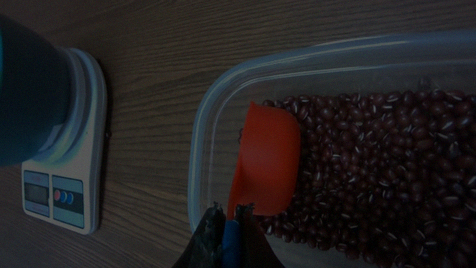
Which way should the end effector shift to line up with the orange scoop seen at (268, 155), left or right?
Right.
